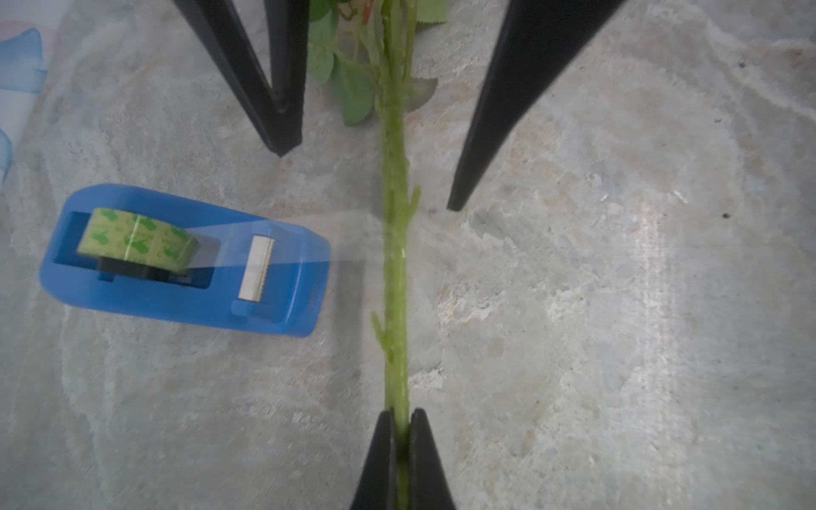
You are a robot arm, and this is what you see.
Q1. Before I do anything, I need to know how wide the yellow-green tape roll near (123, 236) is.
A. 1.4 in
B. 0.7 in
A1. B. 0.7 in

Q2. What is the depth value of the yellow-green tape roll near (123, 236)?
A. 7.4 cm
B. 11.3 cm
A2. B. 11.3 cm

